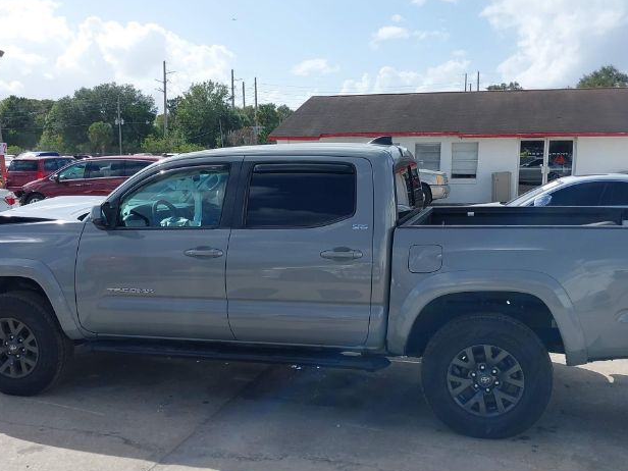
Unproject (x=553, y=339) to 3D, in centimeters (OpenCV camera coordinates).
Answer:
(170, 74, 494)

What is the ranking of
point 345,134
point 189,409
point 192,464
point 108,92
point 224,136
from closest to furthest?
point 192,464 < point 189,409 < point 345,134 < point 224,136 < point 108,92

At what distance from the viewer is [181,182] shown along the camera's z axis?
5.24 m

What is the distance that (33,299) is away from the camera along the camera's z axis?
17.9 feet

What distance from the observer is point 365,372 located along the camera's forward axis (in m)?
6.15

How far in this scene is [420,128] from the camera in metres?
23.8

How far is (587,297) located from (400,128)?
20.1 metres

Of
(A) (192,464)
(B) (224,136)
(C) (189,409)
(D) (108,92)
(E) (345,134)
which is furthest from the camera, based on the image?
(D) (108,92)

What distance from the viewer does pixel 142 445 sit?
15.3ft

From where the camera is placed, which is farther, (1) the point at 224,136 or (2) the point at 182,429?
(1) the point at 224,136

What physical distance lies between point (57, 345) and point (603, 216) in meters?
4.60

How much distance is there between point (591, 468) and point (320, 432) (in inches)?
69.1

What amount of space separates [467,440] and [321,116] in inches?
883

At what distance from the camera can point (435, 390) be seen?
182 inches

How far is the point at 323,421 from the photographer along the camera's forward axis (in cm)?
501

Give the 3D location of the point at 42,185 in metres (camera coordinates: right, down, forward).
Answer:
(-7.64, -1.41, 20.07)

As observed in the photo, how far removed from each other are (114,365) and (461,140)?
62.6ft

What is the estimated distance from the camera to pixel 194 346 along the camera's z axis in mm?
5193

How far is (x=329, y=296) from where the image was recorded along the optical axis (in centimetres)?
477

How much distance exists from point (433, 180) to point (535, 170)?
585cm

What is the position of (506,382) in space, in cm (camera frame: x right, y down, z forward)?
(126, 96, 455)

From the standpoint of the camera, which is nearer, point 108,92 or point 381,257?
point 381,257

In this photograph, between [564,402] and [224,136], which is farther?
[224,136]
